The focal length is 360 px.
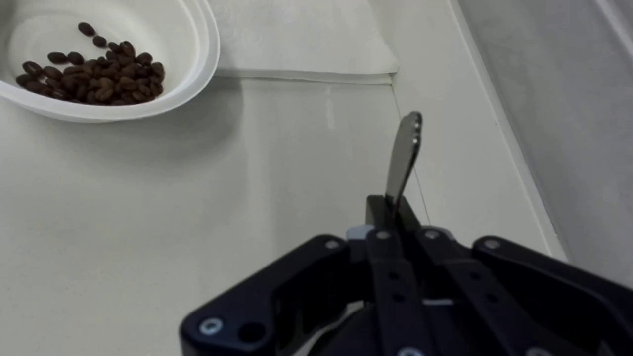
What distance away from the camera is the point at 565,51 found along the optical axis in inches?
11.76

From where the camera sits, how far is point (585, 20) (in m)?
0.289

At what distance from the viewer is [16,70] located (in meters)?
0.212

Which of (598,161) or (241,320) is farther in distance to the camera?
(598,161)

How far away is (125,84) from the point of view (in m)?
0.233

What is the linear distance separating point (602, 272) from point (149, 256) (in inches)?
12.27

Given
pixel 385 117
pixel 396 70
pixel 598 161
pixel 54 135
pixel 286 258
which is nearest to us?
pixel 286 258

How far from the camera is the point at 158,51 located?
266 millimetres

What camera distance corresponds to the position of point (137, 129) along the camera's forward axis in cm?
24.1

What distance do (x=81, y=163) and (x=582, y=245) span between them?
35.1cm

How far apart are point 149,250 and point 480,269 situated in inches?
7.26

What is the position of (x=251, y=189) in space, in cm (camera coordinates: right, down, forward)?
(-5.0, 0.7, 27.2)

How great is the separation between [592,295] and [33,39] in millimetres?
305

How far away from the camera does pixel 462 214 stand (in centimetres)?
34.5

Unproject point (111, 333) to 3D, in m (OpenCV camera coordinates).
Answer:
(-0.107, 0.079, 0.187)

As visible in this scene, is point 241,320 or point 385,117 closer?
point 241,320

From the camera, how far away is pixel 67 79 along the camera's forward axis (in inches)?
8.66

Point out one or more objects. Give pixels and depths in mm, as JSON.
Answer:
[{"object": "silver spoon", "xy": [404, 153], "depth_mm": 149}, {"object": "wider white dish", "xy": [197, 73], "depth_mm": 224}]
